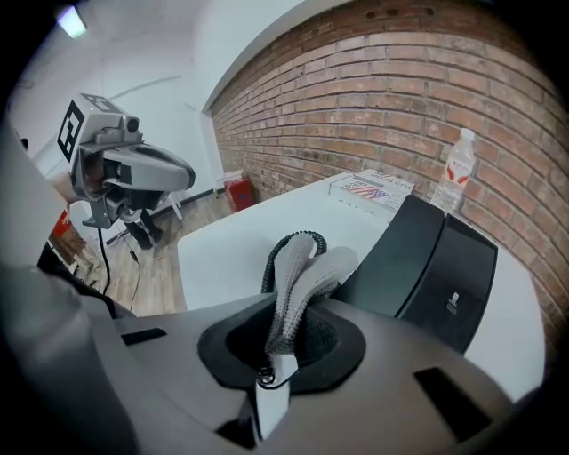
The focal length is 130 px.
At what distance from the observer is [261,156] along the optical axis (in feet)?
3.229

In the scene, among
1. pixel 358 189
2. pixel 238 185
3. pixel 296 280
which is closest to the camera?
pixel 296 280

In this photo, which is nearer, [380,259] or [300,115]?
[380,259]

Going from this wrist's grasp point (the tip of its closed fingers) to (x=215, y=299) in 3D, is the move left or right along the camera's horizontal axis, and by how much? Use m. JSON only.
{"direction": "left", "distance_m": 0.081}

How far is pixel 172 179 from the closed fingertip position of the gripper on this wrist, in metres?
0.148

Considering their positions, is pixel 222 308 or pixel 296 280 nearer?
pixel 222 308

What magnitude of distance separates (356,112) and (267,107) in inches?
23.73

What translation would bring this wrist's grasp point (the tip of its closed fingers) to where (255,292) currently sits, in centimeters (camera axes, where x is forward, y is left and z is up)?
(4.5, 3.0, -2.7)

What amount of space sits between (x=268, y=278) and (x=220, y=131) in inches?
82.94

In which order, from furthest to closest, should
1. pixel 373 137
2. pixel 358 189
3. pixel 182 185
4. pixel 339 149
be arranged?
pixel 339 149 → pixel 373 137 → pixel 358 189 → pixel 182 185

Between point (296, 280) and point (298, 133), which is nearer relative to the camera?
point (296, 280)

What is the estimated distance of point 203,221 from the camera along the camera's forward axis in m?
1.652

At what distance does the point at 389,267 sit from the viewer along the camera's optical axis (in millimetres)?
94

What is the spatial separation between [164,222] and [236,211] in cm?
155.3

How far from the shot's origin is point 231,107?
1007mm

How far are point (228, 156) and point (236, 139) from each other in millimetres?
559

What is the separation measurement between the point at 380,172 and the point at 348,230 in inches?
13.08

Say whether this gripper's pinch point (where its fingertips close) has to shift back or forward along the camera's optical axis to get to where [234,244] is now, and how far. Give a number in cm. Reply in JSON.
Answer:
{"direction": "forward", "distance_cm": 11.2}

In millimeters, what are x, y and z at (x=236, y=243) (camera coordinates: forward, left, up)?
(221, 86, -29)

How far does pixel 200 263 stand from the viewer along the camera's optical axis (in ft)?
0.618

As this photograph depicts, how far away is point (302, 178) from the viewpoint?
0.737m

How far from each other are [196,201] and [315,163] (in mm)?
2405

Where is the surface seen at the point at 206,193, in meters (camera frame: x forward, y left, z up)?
(2.284, 1.504, 0.641)

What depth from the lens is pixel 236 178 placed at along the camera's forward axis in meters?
1.212

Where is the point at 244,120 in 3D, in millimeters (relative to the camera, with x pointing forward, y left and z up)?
(936, 350, 908)

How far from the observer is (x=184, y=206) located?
2.102 metres

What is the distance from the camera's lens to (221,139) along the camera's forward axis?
5.226 ft
